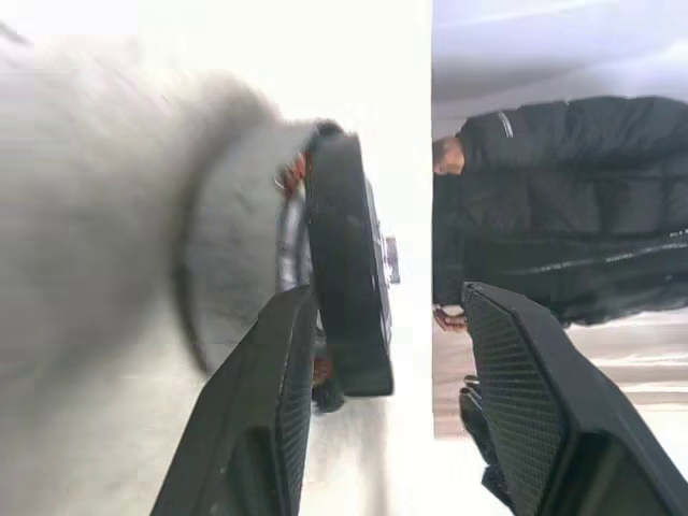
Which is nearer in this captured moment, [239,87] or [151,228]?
[151,228]

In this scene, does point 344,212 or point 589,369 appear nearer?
point 589,369

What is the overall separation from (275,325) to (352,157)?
5.4cm

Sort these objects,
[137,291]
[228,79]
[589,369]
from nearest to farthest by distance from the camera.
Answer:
[589,369], [137,291], [228,79]

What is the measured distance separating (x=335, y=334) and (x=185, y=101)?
0.068 meters

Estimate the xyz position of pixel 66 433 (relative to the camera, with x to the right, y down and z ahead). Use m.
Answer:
(-0.048, 0.030, 0.074)

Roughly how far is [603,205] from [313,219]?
104.2 centimetres

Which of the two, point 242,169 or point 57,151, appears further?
point 242,169

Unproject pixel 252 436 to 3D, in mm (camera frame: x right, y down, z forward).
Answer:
(-13, 25, 61)

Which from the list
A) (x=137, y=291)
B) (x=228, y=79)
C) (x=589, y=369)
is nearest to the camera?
(x=589, y=369)

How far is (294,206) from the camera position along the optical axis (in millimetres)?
100

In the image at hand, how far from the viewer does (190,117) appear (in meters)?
0.105

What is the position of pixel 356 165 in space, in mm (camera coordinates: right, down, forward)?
(3, -25, 111)

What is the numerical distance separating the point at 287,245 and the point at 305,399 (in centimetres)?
3.6

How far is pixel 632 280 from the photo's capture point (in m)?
0.936

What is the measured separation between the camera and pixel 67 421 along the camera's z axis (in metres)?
0.074

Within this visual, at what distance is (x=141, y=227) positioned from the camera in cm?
9.0

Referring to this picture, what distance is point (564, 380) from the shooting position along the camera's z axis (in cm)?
6.4

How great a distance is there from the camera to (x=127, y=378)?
86 mm

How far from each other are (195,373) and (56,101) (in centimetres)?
6.7

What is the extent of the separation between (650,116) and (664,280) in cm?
37.0

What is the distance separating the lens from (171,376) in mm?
98

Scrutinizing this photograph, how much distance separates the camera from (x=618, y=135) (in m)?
0.960
